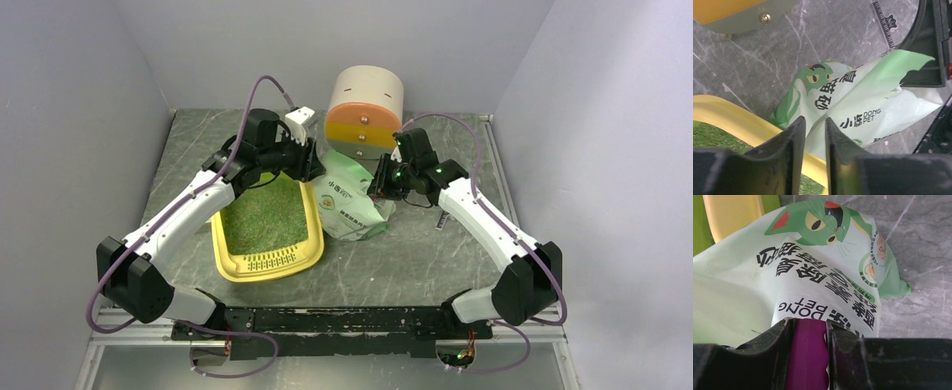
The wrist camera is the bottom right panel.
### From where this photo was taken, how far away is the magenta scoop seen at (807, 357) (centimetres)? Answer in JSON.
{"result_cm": 9.5}

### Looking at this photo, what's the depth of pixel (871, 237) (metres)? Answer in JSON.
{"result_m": 0.189}

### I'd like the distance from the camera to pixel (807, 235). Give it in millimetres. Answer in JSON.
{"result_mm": 200}

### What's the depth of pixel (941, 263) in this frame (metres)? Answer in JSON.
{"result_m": 0.240}

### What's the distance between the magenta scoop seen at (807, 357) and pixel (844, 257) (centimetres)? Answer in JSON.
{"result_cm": 12.4}

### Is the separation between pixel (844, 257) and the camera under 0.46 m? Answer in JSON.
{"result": true}

